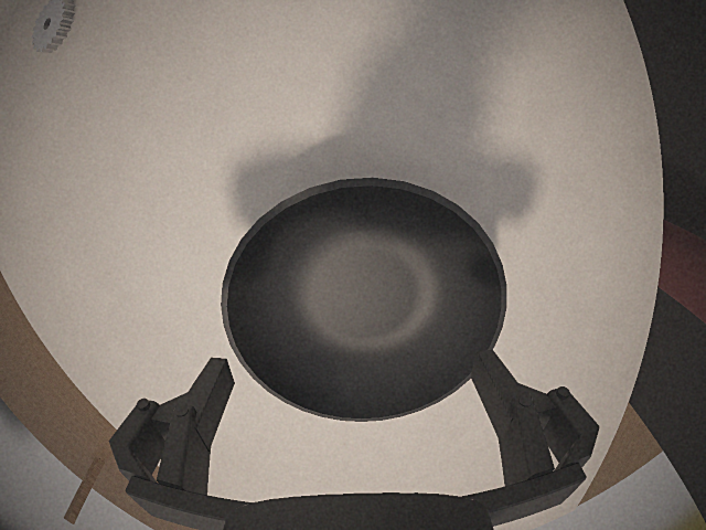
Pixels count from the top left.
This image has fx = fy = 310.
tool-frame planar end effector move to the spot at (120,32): 126 millimeters to the left and 155 millimeters up
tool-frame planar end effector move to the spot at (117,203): 135 millimeters to the left and 54 millimeters up
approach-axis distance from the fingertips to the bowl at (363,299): 59 millimeters
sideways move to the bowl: 7 millimeters to the right
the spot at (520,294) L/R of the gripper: right
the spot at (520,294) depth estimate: 165 millimeters
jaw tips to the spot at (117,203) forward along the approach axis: 65 millimeters
